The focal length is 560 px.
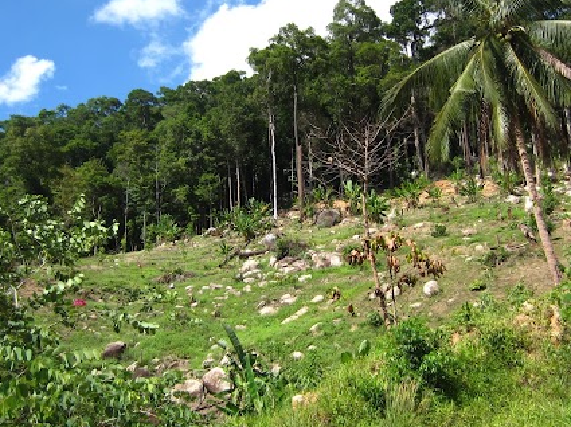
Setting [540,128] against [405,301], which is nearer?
[540,128]

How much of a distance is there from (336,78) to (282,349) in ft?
90.5

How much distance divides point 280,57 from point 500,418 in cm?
3151

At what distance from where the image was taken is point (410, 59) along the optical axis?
39.1 metres

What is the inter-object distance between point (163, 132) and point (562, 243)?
37985mm

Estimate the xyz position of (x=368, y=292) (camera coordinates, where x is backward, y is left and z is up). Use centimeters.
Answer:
(-1281, -190, -178)

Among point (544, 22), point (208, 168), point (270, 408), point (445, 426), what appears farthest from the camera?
point (208, 168)

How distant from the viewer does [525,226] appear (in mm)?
13951

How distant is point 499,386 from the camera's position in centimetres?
580

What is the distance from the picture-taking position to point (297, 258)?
1954 cm

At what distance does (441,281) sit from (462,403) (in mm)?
7184

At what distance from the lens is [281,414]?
573 cm

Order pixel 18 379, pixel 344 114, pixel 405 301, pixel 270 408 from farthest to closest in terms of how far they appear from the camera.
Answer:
pixel 344 114, pixel 405 301, pixel 270 408, pixel 18 379

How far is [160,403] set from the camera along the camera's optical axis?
13.6 ft

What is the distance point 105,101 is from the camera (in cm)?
6893

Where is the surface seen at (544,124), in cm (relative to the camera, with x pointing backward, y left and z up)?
(-920, -434, 150)

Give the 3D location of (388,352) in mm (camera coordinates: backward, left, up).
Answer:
(-6251, -1146, -1530)

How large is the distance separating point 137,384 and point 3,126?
70.4 metres

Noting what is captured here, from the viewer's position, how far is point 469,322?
7.57 meters

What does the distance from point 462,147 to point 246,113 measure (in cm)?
1572

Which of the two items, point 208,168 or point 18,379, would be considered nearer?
point 18,379

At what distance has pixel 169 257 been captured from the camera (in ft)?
89.5
